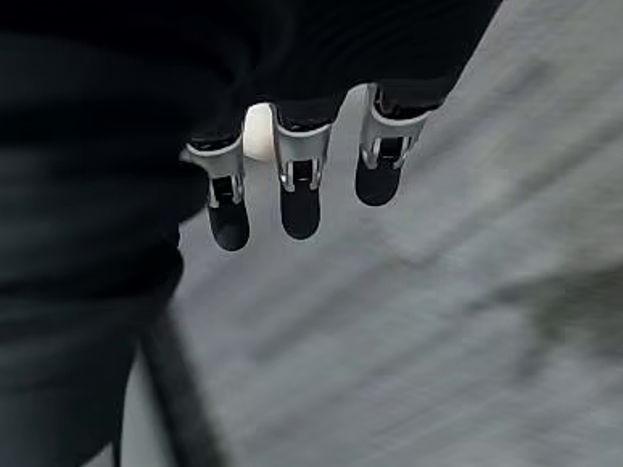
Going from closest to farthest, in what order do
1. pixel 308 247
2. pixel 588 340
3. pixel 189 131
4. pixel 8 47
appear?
pixel 8 47
pixel 189 131
pixel 588 340
pixel 308 247

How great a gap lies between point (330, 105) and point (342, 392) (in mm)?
662

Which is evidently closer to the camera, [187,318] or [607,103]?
[607,103]

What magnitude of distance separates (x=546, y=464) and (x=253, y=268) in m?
0.480

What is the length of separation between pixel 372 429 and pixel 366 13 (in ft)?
2.325

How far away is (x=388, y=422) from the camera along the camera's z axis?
708 mm

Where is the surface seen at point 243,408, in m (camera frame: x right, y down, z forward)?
(-0.111, 0.290, 0.818)

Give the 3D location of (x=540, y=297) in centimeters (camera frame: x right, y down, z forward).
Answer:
(26.6, 7.7, 65.0)

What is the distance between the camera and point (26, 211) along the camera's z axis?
4.6 cm

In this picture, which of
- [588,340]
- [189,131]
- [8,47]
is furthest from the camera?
[588,340]

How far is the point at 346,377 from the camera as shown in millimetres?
745

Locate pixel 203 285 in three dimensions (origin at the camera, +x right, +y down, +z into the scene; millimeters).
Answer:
(-195, 94, 897)

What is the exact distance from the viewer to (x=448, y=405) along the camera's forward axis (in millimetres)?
677

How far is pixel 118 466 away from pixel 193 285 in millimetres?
863

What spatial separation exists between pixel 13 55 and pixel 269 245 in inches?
31.60

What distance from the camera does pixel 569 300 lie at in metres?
0.636

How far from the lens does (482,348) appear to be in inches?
26.36

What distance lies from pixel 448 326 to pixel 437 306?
2.8 cm

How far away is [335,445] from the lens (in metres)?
0.737

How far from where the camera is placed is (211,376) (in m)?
0.858

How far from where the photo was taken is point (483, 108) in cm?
70.9

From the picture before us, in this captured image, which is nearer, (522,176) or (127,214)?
(127,214)
